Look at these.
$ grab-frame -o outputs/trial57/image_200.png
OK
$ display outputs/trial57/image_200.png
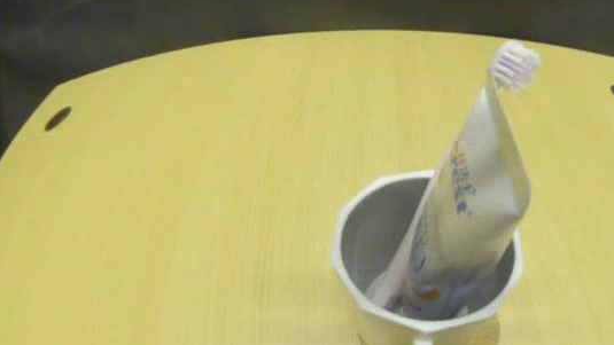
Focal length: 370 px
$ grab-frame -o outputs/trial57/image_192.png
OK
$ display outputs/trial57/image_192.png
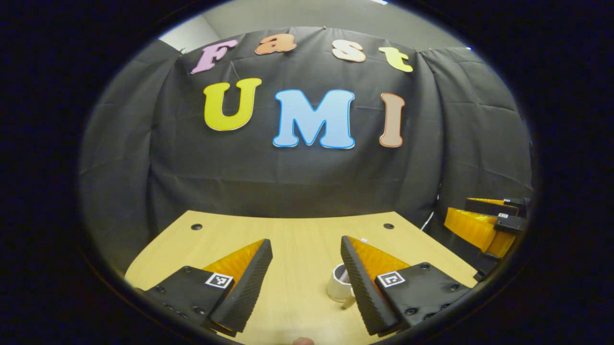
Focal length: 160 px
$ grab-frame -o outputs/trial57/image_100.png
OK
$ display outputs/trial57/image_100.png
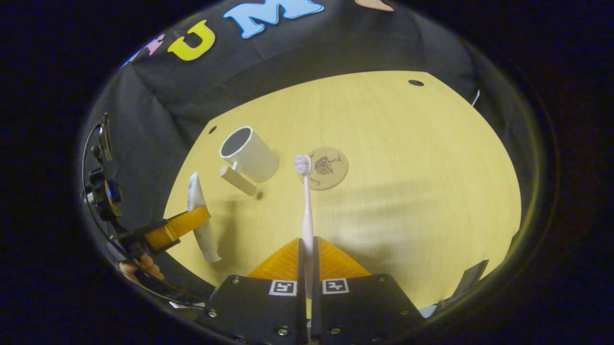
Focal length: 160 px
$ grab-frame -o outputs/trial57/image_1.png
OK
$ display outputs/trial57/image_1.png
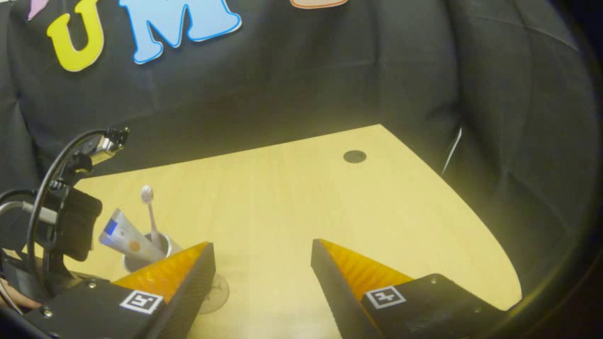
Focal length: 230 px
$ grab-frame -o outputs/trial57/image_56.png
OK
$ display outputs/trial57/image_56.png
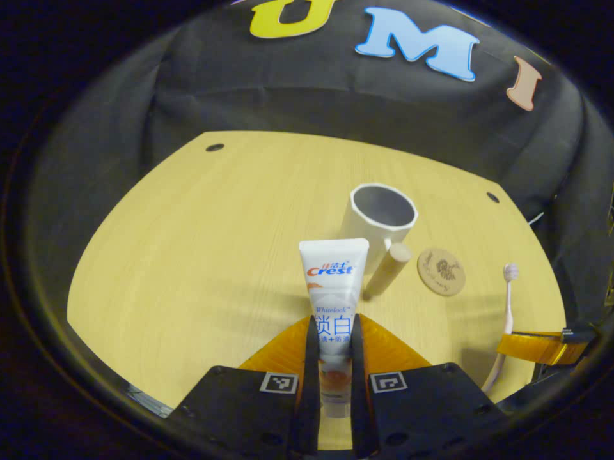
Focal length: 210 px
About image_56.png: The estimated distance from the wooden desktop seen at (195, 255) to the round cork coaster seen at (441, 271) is 409 mm.
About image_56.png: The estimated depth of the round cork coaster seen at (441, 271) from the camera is 283 mm.
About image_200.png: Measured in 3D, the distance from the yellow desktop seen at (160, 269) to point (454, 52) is 505 mm.
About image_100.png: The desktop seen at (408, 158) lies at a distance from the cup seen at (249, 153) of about 268 mm.
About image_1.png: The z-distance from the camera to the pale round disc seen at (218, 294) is 259 mm.
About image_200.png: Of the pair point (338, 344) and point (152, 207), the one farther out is point (152, 207).
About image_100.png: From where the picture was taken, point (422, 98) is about 280 mm away.
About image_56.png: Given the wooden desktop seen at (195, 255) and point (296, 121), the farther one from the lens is point (296, 121).
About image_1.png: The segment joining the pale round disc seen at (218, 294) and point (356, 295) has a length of 255 mm.
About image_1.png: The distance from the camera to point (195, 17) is 405 mm.
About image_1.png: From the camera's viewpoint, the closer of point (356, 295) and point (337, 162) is point (356, 295).
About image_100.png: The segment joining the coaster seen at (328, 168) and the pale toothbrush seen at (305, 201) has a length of 124 mm.
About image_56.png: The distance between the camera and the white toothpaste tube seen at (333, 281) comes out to 108 mm.
